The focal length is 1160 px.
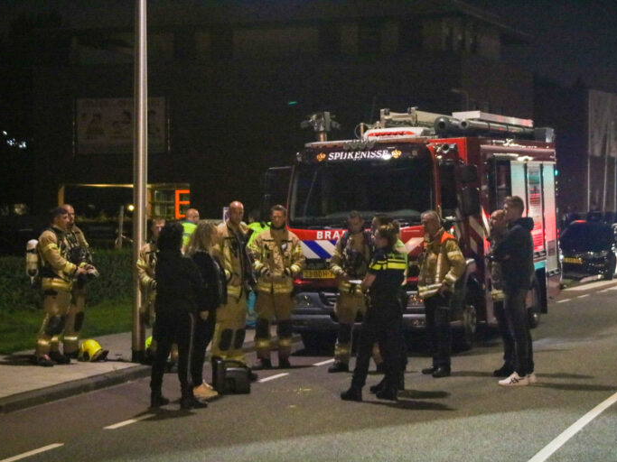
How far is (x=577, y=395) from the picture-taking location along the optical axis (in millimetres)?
10995

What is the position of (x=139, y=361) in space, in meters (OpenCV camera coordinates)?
(-1.97, 1.52, 13.48)

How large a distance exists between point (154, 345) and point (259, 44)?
129ft

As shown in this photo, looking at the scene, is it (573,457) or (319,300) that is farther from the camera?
(319,300)

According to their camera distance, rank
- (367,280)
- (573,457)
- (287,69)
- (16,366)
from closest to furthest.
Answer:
(573,457) → (367,280) → (16,366) → (287,69)

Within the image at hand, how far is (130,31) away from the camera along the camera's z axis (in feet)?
173

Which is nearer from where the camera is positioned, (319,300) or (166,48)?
(319,300)

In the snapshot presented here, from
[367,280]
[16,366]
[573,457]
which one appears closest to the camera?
[573,457]

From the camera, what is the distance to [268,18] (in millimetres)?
50680

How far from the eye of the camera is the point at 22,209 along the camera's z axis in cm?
6412

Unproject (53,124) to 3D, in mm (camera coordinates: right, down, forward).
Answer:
(-11650, -4854, 52857)

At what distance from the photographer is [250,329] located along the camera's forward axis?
1784 centimetres

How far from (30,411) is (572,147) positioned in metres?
58.0

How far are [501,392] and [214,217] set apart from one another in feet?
135

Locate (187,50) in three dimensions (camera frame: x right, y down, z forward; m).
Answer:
(-5.44, -8.14, 51.98)

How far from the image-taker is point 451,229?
14.5m

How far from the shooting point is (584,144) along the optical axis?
214 ft

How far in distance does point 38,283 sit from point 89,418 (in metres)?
3.43

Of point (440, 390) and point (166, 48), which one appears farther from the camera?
point (166, 48)

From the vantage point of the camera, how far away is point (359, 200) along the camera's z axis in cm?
1476

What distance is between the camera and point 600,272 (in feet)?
94.7

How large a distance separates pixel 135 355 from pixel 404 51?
122 ft

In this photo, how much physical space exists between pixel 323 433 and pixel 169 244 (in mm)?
2394
